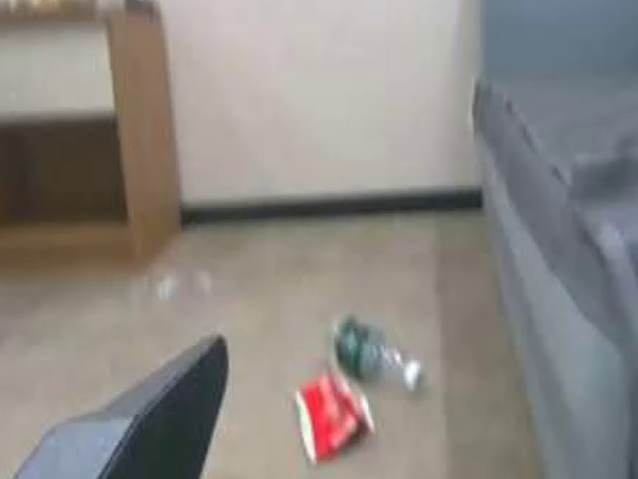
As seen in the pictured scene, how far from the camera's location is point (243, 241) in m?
1.840

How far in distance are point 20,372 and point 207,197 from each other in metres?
0.791

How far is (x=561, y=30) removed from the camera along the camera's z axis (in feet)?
5.275

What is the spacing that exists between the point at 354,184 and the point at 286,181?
18.5 cm

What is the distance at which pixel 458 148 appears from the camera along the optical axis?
188.7 centimetres

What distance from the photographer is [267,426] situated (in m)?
1.017

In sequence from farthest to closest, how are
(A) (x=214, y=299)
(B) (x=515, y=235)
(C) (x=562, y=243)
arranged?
(A) (x=214, y=299)
(B) (x=515, y=235)
(C) (x=562, y=243)

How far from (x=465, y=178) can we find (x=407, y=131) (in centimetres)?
18.4

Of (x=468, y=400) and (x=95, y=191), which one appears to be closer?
(x=468, y=400)

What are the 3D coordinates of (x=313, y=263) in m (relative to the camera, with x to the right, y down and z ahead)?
(-0.005, 0.041, 1.646)

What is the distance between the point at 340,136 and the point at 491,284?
660 millimetres

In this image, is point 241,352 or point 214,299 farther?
point 214,299

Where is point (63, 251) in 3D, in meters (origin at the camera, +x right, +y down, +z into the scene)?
(-0.568, 0.022, 1.750)

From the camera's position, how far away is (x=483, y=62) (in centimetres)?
166.9

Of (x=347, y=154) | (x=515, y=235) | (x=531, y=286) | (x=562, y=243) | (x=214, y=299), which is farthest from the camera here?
(x=347, y=154)

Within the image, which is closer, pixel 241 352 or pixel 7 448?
pixel 7 448

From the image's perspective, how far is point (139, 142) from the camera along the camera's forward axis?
174.9cm

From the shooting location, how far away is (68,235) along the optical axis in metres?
1.742

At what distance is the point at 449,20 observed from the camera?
182.8cm

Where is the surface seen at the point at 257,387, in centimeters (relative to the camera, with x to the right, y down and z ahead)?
(-8.9, 17.3, 112.8)

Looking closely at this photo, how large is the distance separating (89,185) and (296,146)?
0.538m

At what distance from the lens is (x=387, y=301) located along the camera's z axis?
1.381 meters

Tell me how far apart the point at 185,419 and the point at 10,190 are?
1.954 metres
